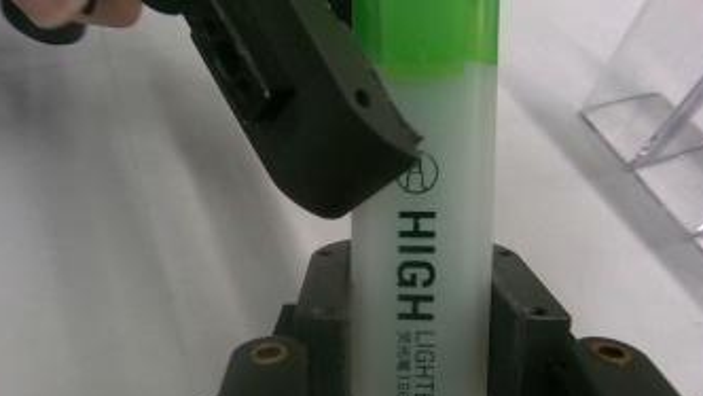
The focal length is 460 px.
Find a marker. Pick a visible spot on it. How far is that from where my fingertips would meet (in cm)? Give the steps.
Where the fingertips would meet: pixel (406, 280), depth ≈ 11.2 cm
Marker: pixel (422, 227), depth ≈ 7.4 cm
Forward = object depth - fingertip depth = 7.4 - 11.2 = -3.8 cm
Right of the fingertips ≈ 0.0 cm
Down from the fingertips ≈ -1.1 cm
Straight-line distance = sqrt(forward^2 + right^2 + down^2) = sqrt((-3.8)^2 + 0.0^2 + (-1.1)^2) = 4.0 cm
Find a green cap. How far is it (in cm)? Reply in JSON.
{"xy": [422, 37], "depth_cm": 7.1}
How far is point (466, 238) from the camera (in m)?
0.075
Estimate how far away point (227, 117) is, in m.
0.209
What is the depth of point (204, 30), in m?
0.072
